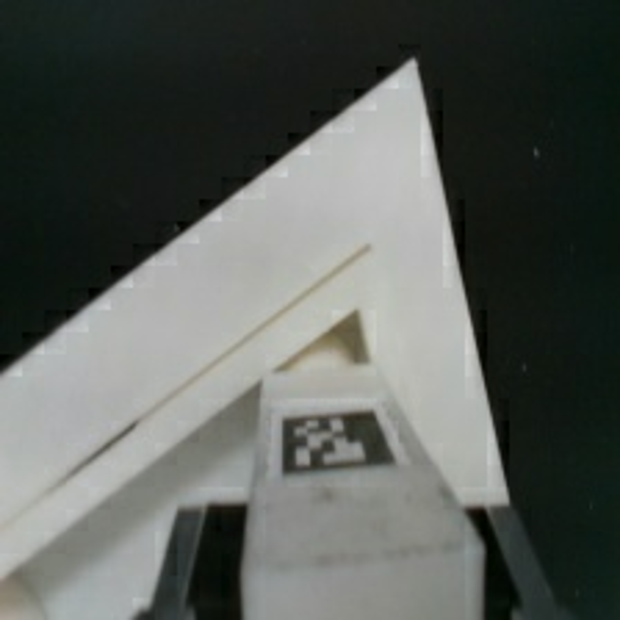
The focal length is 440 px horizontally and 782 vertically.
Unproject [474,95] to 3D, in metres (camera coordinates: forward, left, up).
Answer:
(0.141, -0.051, 0.038)

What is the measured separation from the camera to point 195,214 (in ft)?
0.460

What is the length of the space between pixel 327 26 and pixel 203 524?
0.095m

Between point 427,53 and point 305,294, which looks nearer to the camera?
point 305,294

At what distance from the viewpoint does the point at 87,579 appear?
5.83 inches

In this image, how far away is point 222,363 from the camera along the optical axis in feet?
0.382

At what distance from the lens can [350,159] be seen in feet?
0.370

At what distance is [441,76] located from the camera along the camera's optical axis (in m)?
0.140

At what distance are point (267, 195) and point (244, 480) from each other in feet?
0.201

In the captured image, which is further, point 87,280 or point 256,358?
point 87,280

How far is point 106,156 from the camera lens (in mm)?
137

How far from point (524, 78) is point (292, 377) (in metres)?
0.093

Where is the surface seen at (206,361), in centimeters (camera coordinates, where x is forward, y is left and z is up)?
(11.6, 2.9, -0.8)

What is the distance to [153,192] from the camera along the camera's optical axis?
0.456 feet

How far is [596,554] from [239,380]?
0.134 meters

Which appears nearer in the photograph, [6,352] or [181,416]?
[181,416]

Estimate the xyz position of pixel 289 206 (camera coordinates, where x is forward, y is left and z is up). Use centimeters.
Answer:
(11.3, 0.7, 1.4)

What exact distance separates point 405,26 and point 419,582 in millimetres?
106

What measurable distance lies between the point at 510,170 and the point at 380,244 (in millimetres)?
57

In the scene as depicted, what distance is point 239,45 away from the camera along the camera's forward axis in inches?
5.36

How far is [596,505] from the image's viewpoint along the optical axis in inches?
6.13
